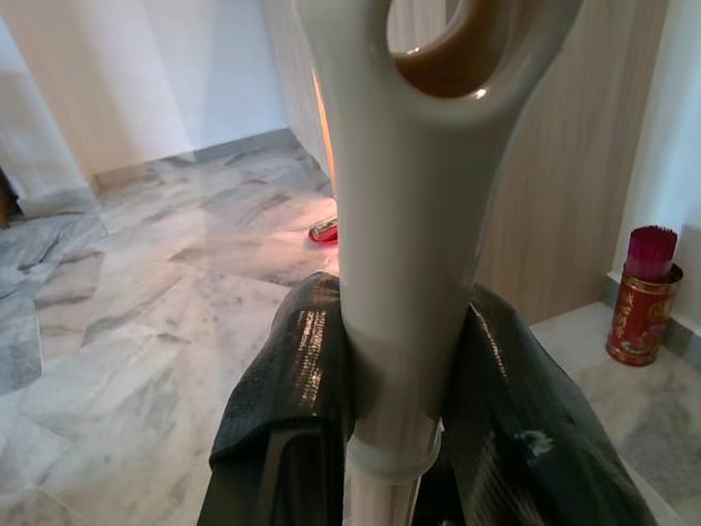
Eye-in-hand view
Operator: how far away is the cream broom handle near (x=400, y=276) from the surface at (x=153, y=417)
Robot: 1139 mm.
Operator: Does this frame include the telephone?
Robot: No.
